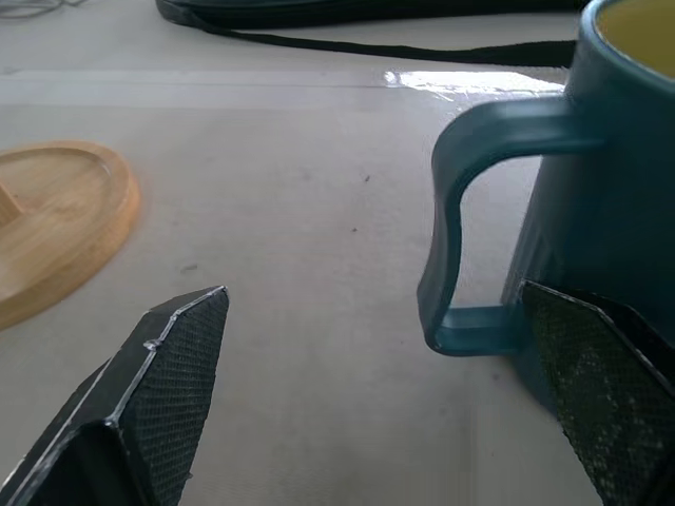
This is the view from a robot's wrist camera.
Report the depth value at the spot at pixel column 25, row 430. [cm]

12.5

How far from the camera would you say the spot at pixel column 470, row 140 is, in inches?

3.1

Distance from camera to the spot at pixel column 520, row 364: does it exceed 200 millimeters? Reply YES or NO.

NO

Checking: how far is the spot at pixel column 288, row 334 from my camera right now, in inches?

5.5

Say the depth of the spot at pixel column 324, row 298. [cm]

15.0

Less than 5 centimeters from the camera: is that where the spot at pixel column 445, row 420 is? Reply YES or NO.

NO

